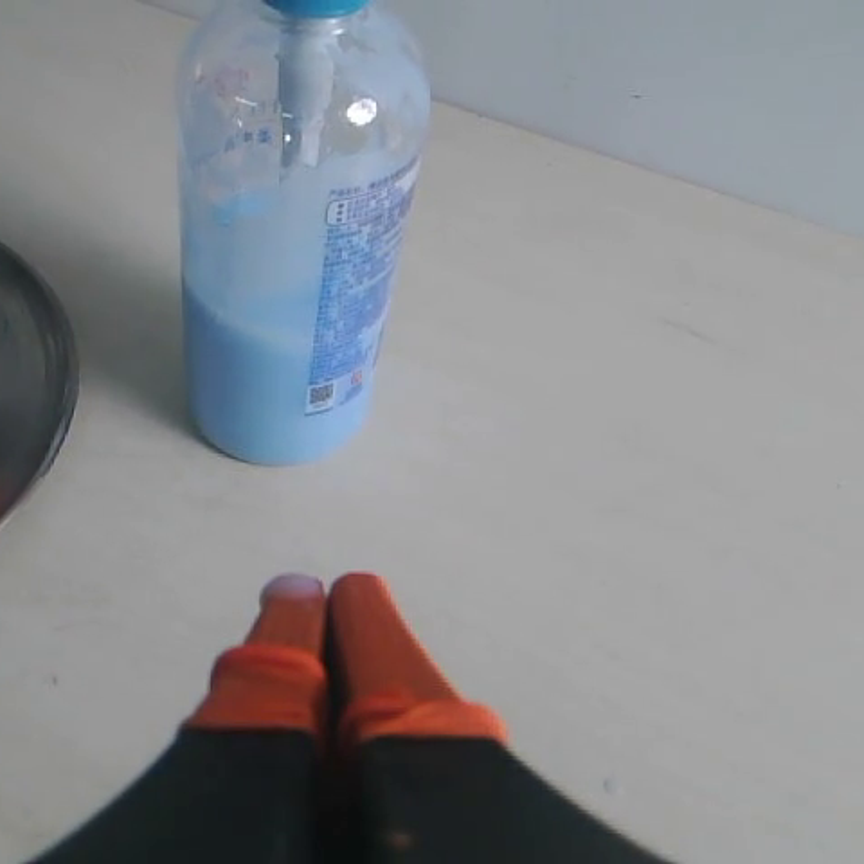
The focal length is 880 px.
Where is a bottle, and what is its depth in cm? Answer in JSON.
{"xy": [305, 94], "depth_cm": 26.1}
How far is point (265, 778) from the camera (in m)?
0.072
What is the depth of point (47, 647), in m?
0.318
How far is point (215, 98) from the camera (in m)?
0.270
